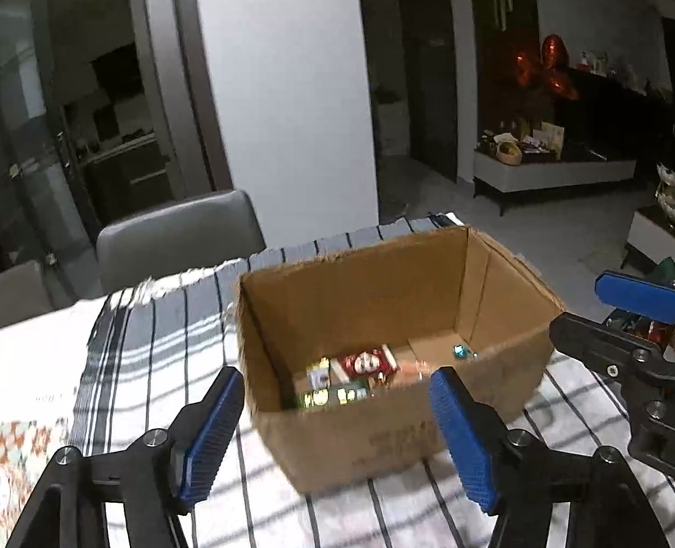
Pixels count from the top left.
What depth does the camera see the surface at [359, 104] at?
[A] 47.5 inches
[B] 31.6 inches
A
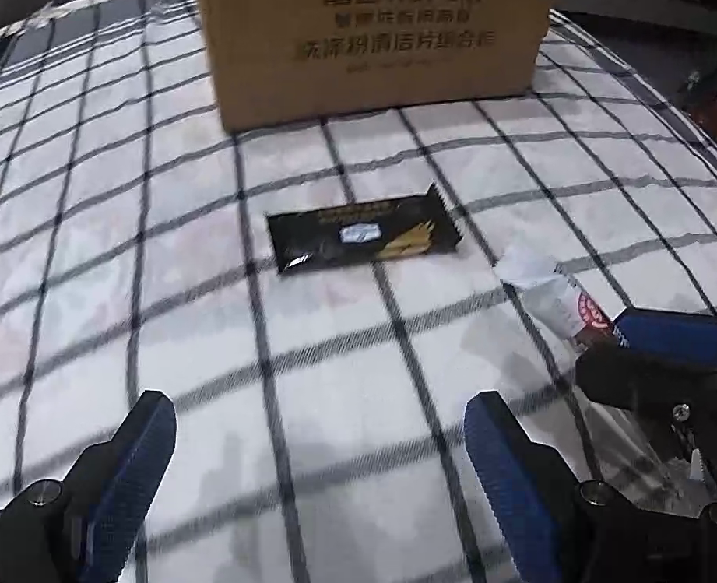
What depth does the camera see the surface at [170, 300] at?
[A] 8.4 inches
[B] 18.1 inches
A
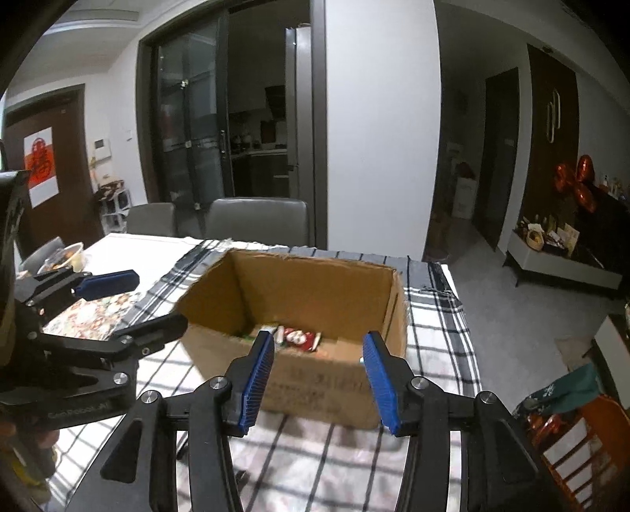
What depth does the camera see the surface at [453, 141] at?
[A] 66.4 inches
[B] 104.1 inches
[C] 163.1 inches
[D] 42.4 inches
B
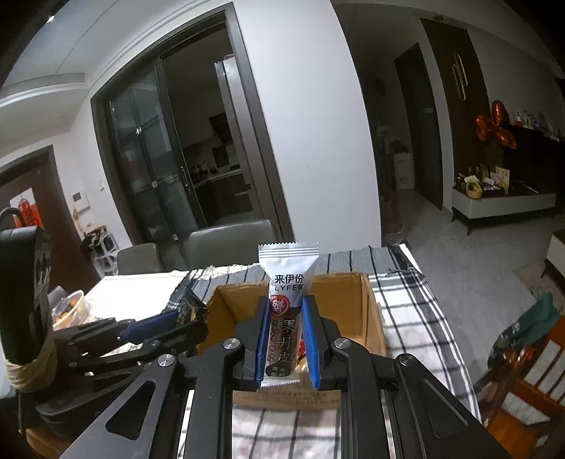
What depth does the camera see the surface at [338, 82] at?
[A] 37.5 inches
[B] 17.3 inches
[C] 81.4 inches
A
